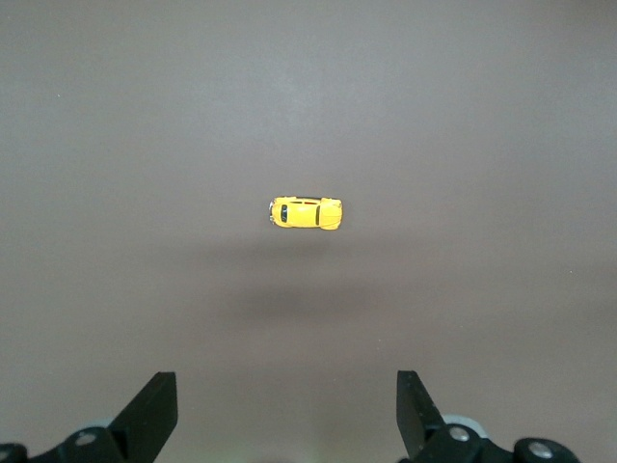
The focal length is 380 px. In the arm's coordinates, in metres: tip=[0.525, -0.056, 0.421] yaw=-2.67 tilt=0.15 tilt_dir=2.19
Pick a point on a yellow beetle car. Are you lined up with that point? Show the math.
Yellow beetle car: pixel (290, 211)
Where the gripper would land: (297, 214)
Error right in the image: about -0.011 m
Error up in the image: about 0.005 m
Image right, in the arm's axes = (cos(yaw), sin(yaw)) = (cos(-2.67), sin(-2.67)) = (-0.891, -0.454)
Image up, in the arm's axes = (-sin(yaw), cos(yaw)) = (0.454, -0.891)
Move = error right * image right + error up * image up = -0.011 * (-0.891, -0.454) + 0.005 * (0.454, -0.891) = (0.012, 0.001) m
Goal = tip + move = (0.525, -0.056) + (0.012, 0.001) = (0.537, -0.055) m
Length of the move = sqrt(0.012^2 + 0.001^2) = 0.012 m
Lined up (within 0.02 m)? 0.012 < 0.02, so yes
